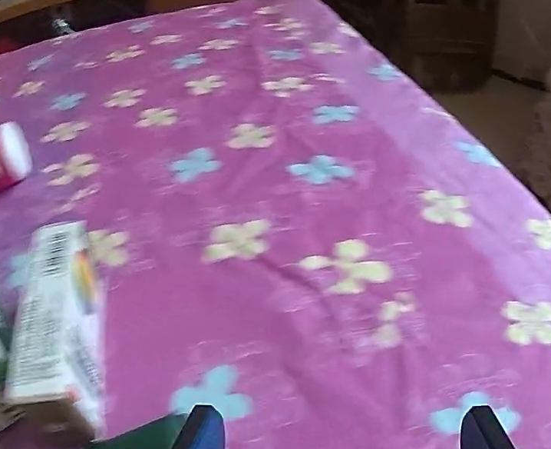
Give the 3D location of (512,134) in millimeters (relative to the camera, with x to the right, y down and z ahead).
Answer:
(686, -288, 1255)

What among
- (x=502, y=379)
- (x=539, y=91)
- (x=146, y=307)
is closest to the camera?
(x=502, y=379)

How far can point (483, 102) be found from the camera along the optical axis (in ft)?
4.594

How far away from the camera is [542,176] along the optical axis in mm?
942

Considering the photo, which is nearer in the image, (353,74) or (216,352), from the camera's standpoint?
(216,352)

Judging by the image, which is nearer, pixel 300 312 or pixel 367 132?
pixel 300 312

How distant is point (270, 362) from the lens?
0.742 feet

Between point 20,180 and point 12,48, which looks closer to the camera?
point 20,180

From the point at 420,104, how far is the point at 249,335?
0.999 ft

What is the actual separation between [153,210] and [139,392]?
13.5 cm

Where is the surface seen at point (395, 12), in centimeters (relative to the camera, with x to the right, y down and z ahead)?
(33.3, -64.2, 127.7)

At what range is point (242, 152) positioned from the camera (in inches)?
14.34

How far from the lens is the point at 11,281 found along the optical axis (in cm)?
26.9

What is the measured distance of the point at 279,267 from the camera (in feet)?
0.897

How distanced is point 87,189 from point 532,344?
12.56 inches

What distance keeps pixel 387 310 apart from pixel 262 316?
0.069 meters

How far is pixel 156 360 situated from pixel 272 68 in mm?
354

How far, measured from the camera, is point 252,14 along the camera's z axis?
0.638 meters

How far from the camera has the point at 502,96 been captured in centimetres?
145.1

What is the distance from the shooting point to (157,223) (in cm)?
30.4

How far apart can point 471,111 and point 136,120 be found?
1212 mm

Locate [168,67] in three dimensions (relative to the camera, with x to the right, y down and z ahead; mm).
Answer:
(-121, -176, 497)

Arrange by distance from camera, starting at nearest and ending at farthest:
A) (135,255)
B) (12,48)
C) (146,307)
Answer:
(146,307) → (135,255) → (12,48)
